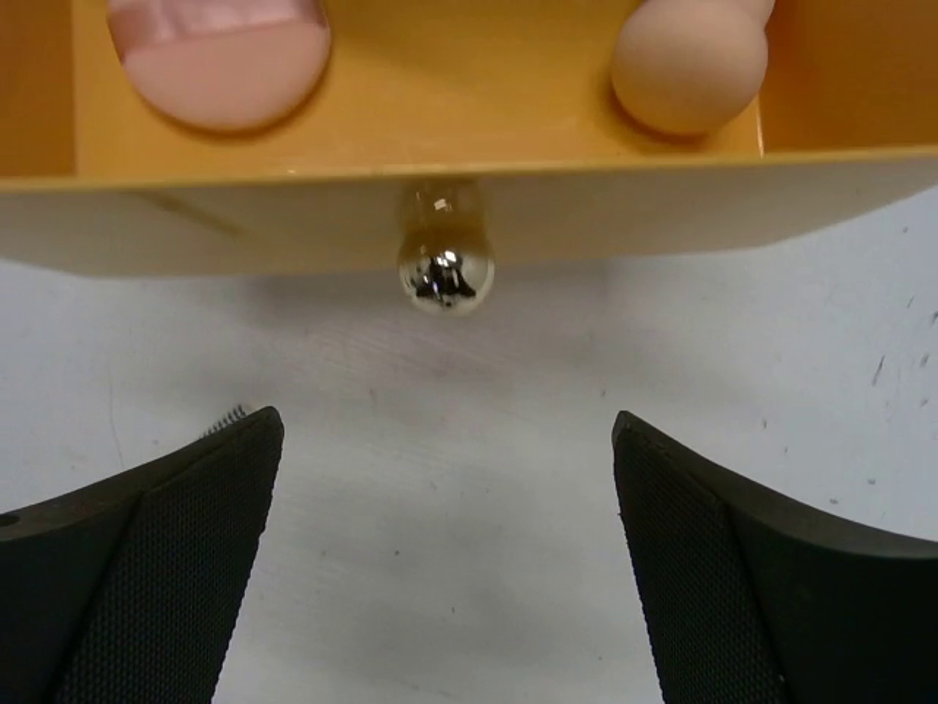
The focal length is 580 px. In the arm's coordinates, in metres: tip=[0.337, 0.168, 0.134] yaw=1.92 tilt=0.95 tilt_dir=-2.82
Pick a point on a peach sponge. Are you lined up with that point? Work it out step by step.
Peach sponge: at (689, 59)
Going straight down, the gripper lands at: (442, 412)
Offset right in the picture ≈ 0.061 m
Offset up in the picture ≈ 0.095 m
Picture right, in the arm's axes = (cos(yaw), sin(yaw)) = (cos(1.92), sin(1.92)) = (-0.342, 0.940)
Picture up, in the arm's axes = (-sin(yaw), cos(yaw)) = (-0.940, -0.342)
Move = offset right * picture right + offset up * picture up = 0.061 * (-0.342, 0.940) + 0.095 * (-0.940, -0.342) = (-0.110, 0.025) m
New position = tip + move = (0.337, 0.168) + (-0.110, 0.025) = (0.227, 0.193) m
Distance to move = sqrt((-0.110)^2 + 0.025^2) = 0.113 m
Lined up (within 0.02 m)? 0.113 >= 0.02, so no
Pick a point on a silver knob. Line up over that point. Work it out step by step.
Silver knob: at (444, 272)
Going straight down, the gripper lands at: (442, 412)
Offset right in the picture ≈ -0.001 m
Offset up in the picture ≈ 0.035 m
Picture right, in the arm's axes = (cos(yaw), sin(yaw)) = (cos(1.92), sin(1.92)) = (-0.342, 0.940)
Picture up, in the arm's axes = (-sin(yaw), cos(yaw)) = (-0.940, -0.342)
Move = offset right * picture right + offset up * picture up = -0.001 * (-0.342, 0.940) + 0.035 * (-0.940, -0.342) = (-0.033, -0.013) m
New position = tip + move = (0.337, 0.168) + (-0.033, -0.013) = (0.304, 0.155) m
Distance to move = sqrt((-0.033)^2 + (-0.013)^2) = 0.035 m
Lined up to begin with (within 0.02 m)? 0.035 >= 0.02, so no
